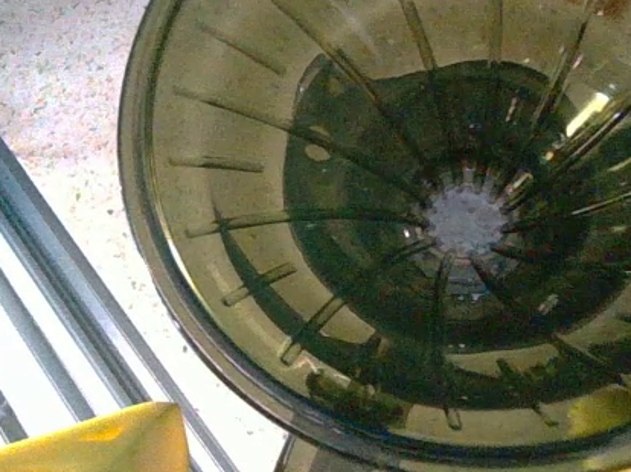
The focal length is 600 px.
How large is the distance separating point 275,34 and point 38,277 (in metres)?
0.220

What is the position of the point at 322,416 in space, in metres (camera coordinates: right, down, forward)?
(0.001, 0.022, 0.073)

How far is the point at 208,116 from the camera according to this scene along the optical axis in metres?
0.106

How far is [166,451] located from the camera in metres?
0.088

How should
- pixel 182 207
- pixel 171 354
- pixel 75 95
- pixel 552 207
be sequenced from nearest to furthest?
pixel 182 207 < pixel 552 207 < pixel 171 354 < pixel 75 95

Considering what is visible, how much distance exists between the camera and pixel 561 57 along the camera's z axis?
0.127m

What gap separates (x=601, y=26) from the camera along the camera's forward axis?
4.54 inches

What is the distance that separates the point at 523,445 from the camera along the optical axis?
0.224ft

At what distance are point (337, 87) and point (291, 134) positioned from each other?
17 millimetres

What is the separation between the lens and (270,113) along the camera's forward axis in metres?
0.121

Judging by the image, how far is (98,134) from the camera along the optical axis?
0.998 feet

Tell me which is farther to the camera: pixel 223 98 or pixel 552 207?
pixel 552 207

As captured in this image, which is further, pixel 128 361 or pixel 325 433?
pixel 128 361

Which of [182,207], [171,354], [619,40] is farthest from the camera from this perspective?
[171,354]

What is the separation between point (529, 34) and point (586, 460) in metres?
0.096

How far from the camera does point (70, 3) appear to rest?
1.086ft

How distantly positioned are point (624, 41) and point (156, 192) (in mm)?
94

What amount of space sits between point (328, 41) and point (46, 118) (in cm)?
23.5

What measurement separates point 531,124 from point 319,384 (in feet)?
0.303

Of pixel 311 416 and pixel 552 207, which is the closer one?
pixel 311 416

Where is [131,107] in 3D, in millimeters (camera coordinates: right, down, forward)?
(-27, -19, 92)

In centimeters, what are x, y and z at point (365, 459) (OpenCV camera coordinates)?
(0.6, 2.6, 7.1)

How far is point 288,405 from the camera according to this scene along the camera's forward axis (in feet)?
0.244
